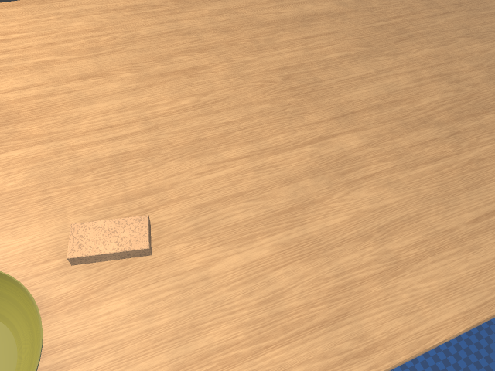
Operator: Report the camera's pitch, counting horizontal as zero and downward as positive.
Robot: 53°.
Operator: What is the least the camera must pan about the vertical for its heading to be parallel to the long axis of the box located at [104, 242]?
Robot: 75°.
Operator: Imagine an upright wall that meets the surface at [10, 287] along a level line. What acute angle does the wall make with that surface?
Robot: 36°.
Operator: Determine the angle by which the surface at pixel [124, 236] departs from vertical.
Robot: 90°.
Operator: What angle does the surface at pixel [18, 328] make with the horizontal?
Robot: 37°.
